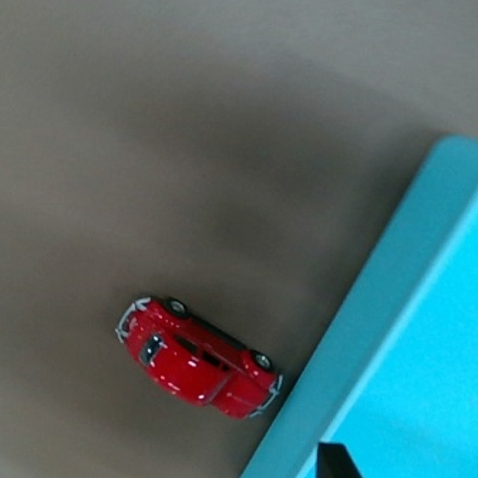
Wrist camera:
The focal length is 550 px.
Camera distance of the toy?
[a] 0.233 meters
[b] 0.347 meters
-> b
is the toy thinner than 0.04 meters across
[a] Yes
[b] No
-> b
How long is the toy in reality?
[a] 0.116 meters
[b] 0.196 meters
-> a
